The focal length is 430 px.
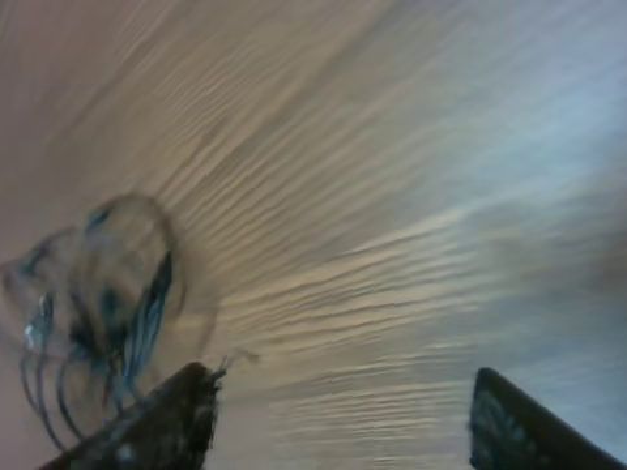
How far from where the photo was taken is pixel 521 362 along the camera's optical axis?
211mm

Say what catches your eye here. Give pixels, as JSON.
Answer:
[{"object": "blurred cables", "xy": [90, 313]}]

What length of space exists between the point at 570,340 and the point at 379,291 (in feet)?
0.341

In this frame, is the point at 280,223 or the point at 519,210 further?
the point at 280,223

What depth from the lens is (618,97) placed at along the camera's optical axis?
17.3 centimetres

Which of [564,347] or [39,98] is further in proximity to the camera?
[39,98]

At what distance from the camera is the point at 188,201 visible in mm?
338

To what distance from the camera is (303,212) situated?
0.908 ft

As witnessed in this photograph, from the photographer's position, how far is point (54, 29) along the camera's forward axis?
412 mm

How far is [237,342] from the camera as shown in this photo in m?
0.328

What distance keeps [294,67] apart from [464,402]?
0.224m

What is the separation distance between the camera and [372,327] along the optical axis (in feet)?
0.850

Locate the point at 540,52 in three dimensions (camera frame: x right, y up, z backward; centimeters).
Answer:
(10.6, 8.5, -18.8)

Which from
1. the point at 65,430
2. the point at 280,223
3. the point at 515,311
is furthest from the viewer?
the point at 65,430

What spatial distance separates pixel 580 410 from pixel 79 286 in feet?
1.463

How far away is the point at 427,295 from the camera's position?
0.236 meters

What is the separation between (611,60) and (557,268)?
0.315 ft

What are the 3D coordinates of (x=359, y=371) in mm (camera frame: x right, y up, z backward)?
(30, -87, -268)
